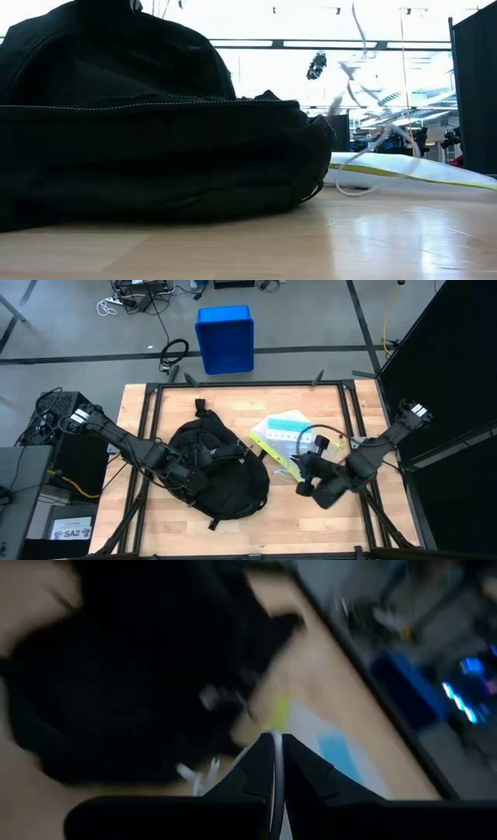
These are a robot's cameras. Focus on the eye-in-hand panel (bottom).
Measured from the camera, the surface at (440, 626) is 2.50 metres away.
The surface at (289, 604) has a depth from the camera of 0.66 metres.
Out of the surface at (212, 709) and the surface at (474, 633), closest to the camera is the surface at (212, 709).
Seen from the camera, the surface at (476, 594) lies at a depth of 2.20 metres.
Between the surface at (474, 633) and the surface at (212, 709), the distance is 2.81 metres.
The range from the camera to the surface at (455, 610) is 2.39 metres.
